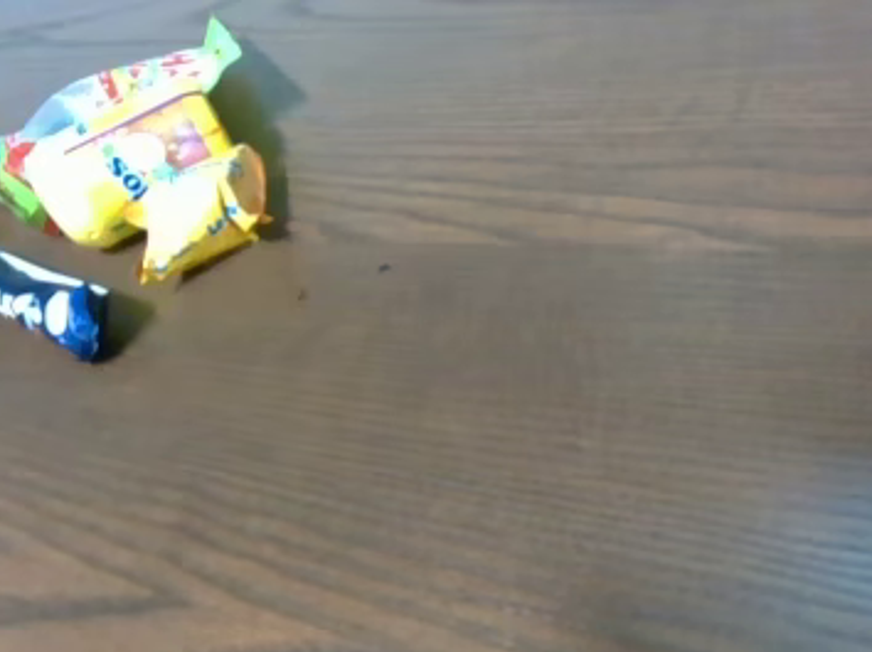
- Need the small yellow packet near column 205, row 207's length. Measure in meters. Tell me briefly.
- Best guess, 0.059 metres.
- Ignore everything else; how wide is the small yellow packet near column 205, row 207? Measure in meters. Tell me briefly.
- Close to 0.040 metres.
